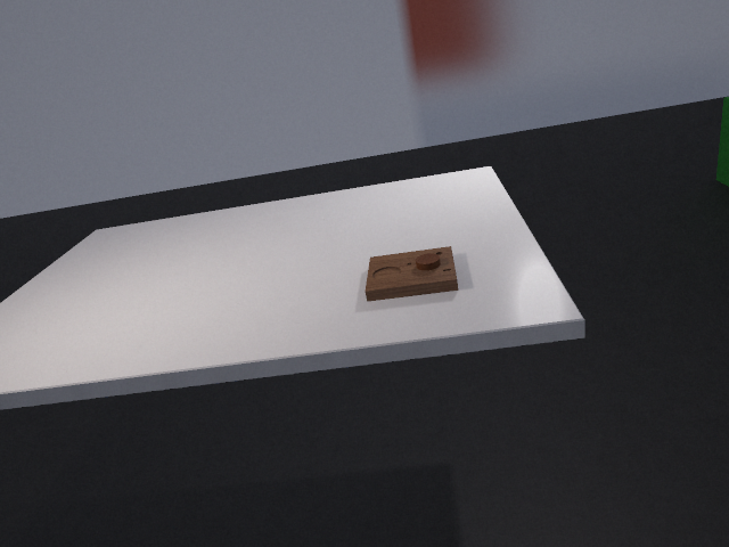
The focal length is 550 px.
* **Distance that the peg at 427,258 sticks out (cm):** 1.1 centimeters
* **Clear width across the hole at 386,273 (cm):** 4.6 centimeters
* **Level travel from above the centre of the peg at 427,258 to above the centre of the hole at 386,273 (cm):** 6.7 centimeters
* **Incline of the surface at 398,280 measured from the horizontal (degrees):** 3°
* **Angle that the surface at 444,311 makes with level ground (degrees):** 0°
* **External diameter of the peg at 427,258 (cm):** 3.8 centimeters
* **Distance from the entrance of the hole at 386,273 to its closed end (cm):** 0.3 centimeters
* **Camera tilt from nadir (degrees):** 65°
